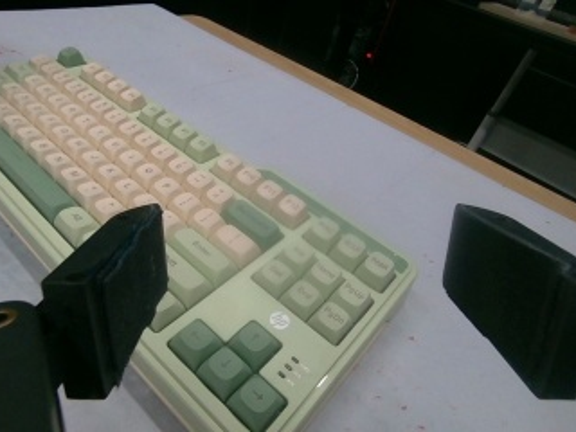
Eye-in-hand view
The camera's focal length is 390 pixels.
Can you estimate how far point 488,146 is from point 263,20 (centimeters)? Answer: 116 centimeters
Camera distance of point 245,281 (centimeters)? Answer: 21 centimeters
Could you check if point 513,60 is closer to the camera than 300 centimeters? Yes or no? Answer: yes
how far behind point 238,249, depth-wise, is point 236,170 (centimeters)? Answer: 5 centimeters
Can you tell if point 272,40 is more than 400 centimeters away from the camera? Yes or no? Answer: no
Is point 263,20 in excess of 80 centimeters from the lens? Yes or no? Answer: yes
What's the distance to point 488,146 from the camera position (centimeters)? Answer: 162 centimeters
